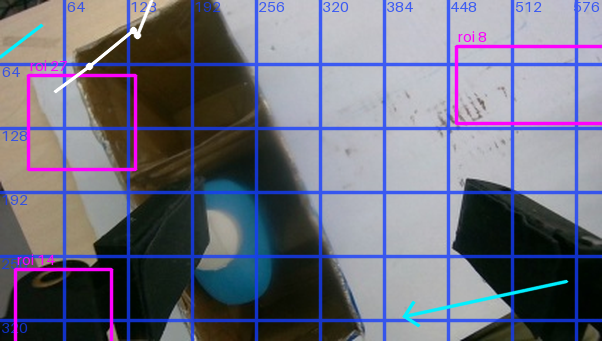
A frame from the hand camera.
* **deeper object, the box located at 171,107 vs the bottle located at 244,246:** The box.
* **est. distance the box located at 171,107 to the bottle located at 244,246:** 0.224 m.
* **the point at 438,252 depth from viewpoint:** 0.364 m.
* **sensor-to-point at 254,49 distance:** 0.375 m.
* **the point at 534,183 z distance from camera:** 0.377 m.
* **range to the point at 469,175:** 0.374 m.
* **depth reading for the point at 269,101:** 0.370 m.
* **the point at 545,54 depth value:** 0.391 m.
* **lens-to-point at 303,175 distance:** 0.364 m.
